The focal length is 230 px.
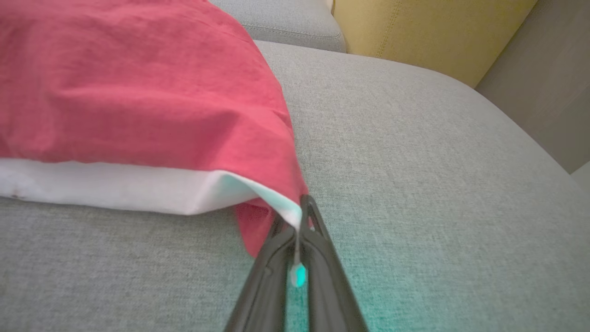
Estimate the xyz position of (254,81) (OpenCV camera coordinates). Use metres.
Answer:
(-0.023, -0.057, 0.126)

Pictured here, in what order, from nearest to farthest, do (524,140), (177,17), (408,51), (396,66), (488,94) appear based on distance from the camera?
(177,17) → (524,140) → (396,66) → (408,51) → (488,94)

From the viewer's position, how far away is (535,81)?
1.421ft

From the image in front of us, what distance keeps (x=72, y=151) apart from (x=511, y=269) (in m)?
0.239

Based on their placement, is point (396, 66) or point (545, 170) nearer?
point (545, 170)

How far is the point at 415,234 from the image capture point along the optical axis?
0.135m

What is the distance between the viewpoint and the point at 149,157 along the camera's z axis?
0.099 m

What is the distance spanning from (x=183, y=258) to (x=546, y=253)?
0.738ft

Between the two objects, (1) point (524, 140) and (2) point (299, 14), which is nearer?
(1) point (524, 140)

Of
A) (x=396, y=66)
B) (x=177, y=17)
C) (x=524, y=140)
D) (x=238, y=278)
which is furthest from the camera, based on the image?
(x=396, y=66)

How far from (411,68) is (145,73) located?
0.356 m

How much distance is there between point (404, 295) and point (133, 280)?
0.126m

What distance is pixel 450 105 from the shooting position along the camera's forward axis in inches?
10.19

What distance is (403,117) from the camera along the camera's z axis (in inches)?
8.43

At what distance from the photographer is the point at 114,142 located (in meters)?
0.095

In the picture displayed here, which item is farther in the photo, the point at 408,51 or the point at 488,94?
the point at 488,94

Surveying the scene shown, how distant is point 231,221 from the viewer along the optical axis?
0.118 meters

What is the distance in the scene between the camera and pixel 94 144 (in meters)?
0.095

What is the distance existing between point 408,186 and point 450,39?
1.594 ft

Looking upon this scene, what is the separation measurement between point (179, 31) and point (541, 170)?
1.060ft

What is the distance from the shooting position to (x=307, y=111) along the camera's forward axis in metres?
0.189

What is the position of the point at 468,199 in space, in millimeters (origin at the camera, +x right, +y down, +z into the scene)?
(124, 11, 161)

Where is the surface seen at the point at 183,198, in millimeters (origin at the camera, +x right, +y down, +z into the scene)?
(-50, 6, 102)
